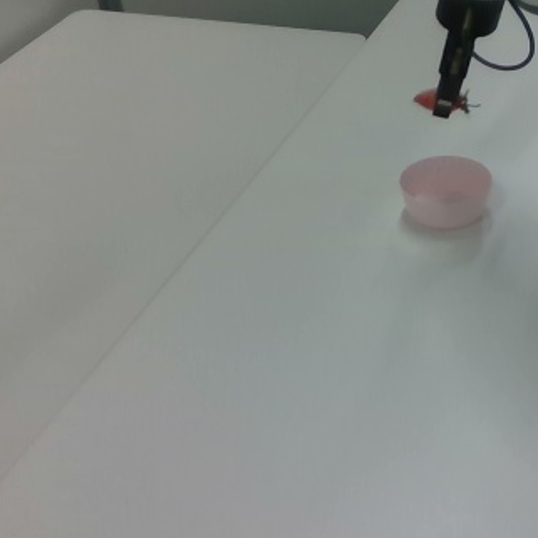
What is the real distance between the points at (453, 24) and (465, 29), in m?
0.015
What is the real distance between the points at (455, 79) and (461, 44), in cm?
4.1
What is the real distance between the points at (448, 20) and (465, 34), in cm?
2.4
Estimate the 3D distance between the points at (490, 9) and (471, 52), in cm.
7.0
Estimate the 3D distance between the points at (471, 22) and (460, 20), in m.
0.013
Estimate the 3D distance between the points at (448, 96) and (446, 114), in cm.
4.5
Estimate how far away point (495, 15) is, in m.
1.159
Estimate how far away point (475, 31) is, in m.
1.163
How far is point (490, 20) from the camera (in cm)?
115.9
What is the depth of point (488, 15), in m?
1.152
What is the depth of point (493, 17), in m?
1.160
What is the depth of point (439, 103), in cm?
124.9
